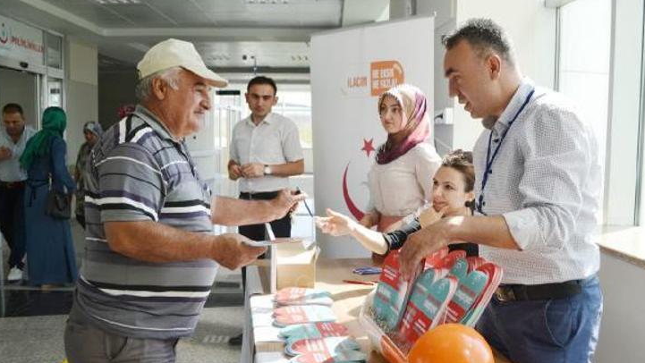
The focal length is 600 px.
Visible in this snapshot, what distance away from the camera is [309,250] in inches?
89.8

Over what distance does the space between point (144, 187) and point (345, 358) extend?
64 cm

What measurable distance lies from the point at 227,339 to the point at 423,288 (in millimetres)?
2921

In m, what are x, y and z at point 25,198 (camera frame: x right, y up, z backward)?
(-2.53, -0.15, -5.11)

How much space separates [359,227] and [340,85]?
7.22 feet

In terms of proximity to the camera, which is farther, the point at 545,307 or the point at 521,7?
the point at 521,7

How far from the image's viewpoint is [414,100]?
2.77 metres

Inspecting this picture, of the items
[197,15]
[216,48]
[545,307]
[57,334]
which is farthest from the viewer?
[216,48]

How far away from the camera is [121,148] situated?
4.79 ft

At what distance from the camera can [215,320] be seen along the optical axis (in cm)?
442

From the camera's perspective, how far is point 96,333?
1.53m

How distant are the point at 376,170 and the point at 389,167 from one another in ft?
0.31

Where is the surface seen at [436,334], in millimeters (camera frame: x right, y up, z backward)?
(210, -283, -1100)

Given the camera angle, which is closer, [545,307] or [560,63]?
[545,307]

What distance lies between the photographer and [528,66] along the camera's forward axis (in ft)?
13.4

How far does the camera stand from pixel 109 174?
144cm

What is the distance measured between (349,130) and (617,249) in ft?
6.37

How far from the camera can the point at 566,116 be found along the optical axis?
134cm

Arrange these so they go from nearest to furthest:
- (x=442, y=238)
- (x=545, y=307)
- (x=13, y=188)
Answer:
(x=442, y=238), (x=545, y=307), (x=13, y=188)

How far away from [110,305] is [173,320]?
0.53ft

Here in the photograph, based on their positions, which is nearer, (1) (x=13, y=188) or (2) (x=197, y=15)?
(1) (x=13, y=188)

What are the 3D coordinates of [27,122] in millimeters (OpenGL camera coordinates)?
(-4668, 927, -9462)

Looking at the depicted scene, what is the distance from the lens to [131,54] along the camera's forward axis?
1277cm
